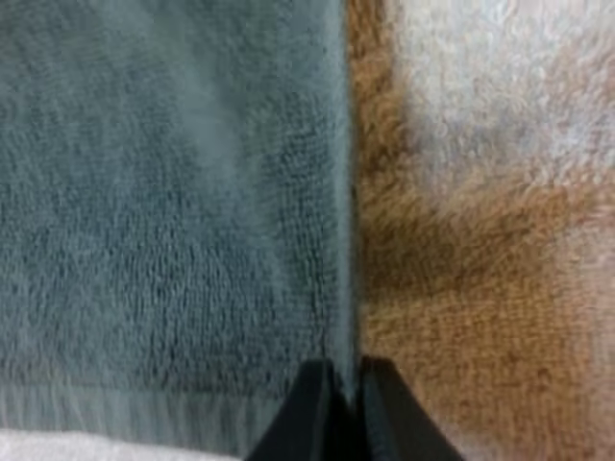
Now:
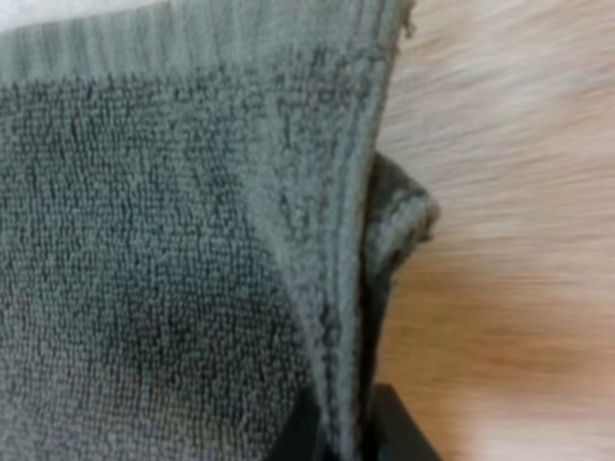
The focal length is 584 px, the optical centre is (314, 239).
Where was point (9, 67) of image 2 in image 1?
out of view
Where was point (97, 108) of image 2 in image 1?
out of view
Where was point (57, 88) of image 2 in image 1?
out of view
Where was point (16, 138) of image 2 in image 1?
out of view
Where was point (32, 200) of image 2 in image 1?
out of view
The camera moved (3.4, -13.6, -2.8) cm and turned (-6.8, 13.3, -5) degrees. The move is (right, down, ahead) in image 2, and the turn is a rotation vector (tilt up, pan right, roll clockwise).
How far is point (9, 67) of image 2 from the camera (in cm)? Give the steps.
In image 1: out of view, so can't triangulate
Depth by eye ≈ 16.0 cm
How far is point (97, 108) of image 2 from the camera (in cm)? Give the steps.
In image 1: out of view, so can't triangulate
Depth by eye ≈ 15.6 cm
